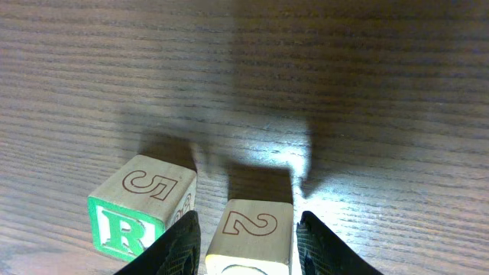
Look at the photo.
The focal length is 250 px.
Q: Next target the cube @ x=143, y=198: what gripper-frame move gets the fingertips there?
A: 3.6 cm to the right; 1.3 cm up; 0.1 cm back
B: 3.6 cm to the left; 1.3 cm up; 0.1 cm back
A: B
